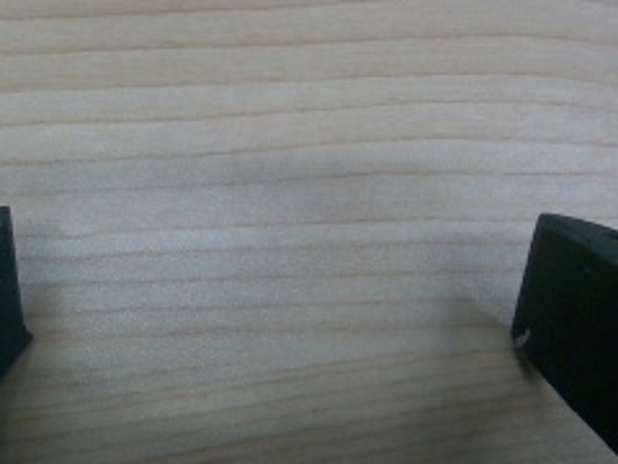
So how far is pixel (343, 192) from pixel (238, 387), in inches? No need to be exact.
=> Best guess: 2 in.
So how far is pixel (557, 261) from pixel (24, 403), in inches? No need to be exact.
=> Best guess: 4 in.
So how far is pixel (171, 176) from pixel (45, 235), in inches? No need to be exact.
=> Best guess: 1 in.
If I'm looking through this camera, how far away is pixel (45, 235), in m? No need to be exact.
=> Its depth is about 0.10 m.
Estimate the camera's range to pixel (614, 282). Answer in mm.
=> About 80 mm from the camera.
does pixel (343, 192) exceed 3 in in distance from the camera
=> Yes
